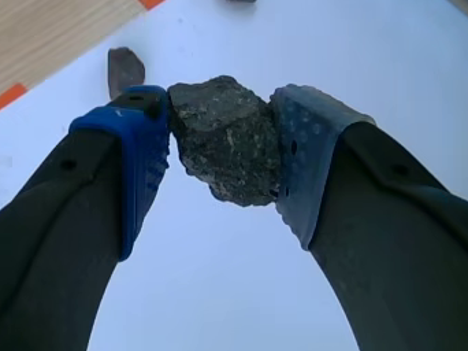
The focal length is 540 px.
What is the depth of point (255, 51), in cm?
29.1
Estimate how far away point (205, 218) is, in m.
0.25
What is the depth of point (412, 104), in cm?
27.5
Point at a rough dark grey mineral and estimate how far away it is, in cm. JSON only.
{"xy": [222, 125], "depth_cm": 13.0}
